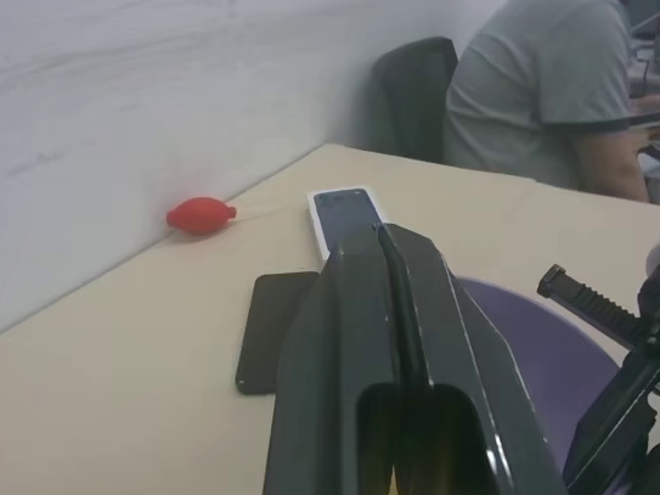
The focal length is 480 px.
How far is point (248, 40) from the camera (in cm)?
67.8
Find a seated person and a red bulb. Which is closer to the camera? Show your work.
Seated person: pixel (551, 74), depth: about 82.1 cm
Red bulb: pixel (199, 214), depth: about 60.4 cm
Comparison: 60.4 < 82.1
Closer: red bulb
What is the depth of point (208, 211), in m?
0.61
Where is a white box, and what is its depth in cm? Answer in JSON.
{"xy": [347, 219], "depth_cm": 61.2}
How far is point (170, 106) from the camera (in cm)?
59.1
